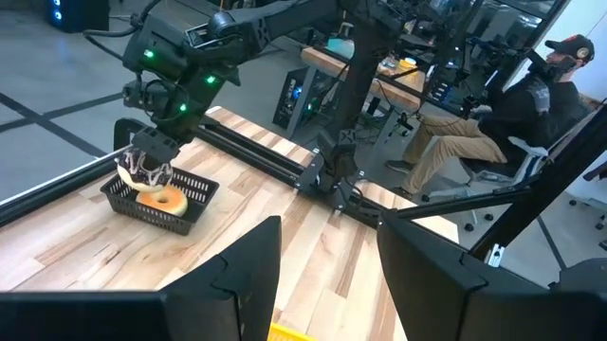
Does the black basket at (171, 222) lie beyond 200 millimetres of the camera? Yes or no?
yes
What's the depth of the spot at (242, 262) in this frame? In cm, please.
about 6.9 centimetres
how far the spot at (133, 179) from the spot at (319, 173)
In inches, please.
about 15.2 inches
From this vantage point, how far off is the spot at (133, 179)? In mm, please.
about 470 millimetres
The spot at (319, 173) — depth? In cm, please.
about 71.5 centimetres
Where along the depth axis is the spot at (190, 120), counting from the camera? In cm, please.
about 45.6 centimetres
